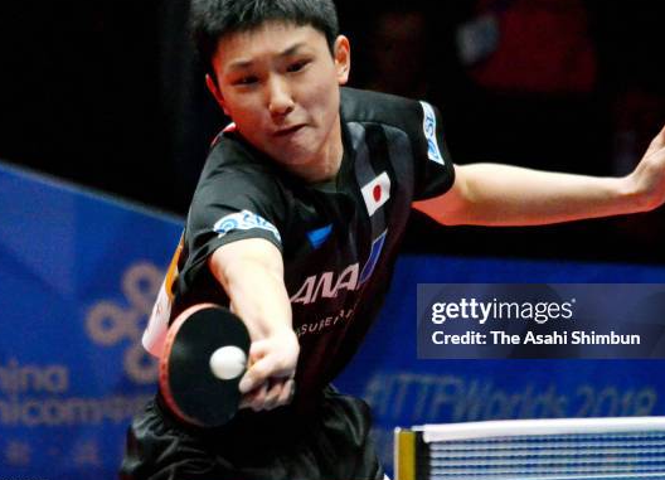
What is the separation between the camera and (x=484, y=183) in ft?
23.4

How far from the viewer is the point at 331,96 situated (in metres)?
6.12

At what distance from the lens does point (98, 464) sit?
902 cm

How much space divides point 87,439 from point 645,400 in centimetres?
205

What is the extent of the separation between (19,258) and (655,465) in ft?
13.2

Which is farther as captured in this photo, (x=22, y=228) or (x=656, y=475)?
(x=22, y=228)

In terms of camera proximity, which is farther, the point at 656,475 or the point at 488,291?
the point at 488,291

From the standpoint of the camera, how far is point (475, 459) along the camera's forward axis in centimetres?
484

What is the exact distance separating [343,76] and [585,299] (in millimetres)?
3296

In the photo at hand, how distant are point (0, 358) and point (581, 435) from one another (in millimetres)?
4158

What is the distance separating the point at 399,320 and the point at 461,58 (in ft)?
3.02

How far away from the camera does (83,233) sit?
8739 millimetres

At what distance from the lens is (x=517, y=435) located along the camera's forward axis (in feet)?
15.6

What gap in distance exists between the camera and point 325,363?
6.67 metres

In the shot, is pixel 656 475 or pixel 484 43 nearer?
pixel 656 475

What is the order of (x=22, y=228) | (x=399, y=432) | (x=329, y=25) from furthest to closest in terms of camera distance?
(x=22, y=228) → (x=329, y=25) → (x=399, y=432)

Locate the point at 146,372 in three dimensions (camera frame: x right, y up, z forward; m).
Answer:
(-0.60, -0.43, 8.95)

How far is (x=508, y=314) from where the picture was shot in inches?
375

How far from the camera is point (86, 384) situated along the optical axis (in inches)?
350

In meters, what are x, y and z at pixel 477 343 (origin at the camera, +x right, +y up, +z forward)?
(0.50, -0.36, 9.52)

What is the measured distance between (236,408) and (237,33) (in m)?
1.67

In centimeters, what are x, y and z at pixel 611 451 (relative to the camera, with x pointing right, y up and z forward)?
(50, -38, 496)

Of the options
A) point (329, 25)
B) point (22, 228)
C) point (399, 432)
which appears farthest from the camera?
point (22, 228)
